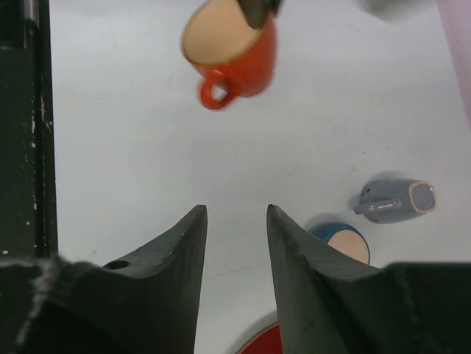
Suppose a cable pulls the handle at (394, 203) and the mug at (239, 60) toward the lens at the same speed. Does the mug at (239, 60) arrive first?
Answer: Yes
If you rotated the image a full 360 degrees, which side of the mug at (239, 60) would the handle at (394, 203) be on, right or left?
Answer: Right
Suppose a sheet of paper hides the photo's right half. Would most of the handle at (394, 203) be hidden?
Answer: Yes
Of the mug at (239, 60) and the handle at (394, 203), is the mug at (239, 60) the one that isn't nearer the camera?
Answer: No
